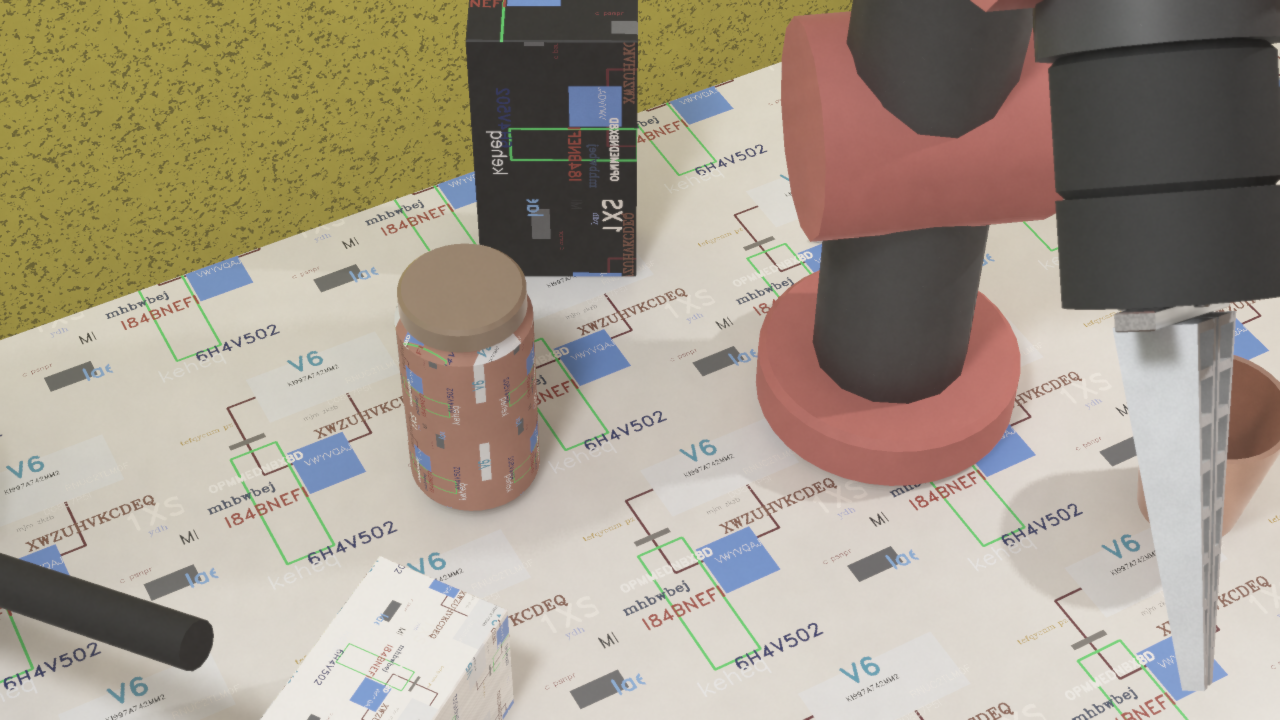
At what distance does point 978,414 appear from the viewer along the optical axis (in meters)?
1.088

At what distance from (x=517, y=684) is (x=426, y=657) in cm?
9.2

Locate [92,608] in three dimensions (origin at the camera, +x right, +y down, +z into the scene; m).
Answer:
(-0.225, 0.102, 0.879)

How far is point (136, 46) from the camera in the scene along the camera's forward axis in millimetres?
1515

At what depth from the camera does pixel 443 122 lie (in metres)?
1.713

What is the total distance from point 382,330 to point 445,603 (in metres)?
0.257

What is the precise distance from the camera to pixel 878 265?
1025 millimetres

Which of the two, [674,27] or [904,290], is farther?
[674,27]

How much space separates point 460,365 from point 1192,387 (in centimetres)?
41.9

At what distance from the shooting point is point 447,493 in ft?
3.521

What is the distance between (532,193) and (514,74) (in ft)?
0.273

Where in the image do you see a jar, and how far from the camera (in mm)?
(468, 376), 1006 mm

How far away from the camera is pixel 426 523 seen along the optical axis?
1.082m

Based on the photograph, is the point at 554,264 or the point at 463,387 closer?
the point at 463,387

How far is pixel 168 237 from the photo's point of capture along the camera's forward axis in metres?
1.650

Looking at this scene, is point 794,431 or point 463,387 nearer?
point 463,387

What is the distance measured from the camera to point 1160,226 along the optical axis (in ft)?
2.166

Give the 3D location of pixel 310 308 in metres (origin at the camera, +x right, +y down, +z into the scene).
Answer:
(-0.183, -0.029, 1.183)
